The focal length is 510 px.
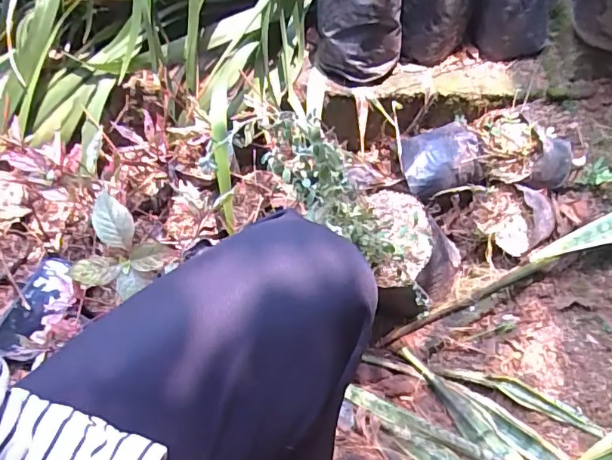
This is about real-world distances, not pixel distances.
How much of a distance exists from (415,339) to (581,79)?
1.565ft

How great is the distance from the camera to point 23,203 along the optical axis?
0.832 metres

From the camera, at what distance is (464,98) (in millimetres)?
825

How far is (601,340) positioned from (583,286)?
0.247 feet

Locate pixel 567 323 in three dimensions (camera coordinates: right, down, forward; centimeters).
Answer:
(36.0, 12.9, 68.2)

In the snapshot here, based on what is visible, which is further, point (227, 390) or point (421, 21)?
point (421, 21)

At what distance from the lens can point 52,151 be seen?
68.9 centimetres

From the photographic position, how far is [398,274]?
2.034 feet

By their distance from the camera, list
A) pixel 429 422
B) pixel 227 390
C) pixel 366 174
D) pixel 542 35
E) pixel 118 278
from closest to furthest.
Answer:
pixel 227 390, pixel 118 278, pixel 429 422, pixel 366 174, pixel 542 35

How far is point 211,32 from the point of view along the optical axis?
0.781 m

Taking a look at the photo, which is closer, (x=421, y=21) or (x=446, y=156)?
(x=446, y=156)

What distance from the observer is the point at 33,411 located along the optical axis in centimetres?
33.3

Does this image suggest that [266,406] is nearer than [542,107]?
Yes

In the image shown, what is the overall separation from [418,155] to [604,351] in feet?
1.204

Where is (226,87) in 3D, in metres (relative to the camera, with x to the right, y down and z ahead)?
(-0.119, -0.213, 0.802)

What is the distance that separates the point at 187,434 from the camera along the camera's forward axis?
0.331 m

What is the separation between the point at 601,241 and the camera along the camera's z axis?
0.663 metres

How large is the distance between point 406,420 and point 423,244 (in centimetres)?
26.0

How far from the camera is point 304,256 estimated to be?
335 mm

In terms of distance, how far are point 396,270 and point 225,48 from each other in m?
0.443

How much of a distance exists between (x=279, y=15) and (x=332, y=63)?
0.357 ft

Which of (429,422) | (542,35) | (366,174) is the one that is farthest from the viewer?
(542,35)

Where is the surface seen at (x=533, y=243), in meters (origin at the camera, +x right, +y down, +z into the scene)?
(0.306, 0.019, 0.676)
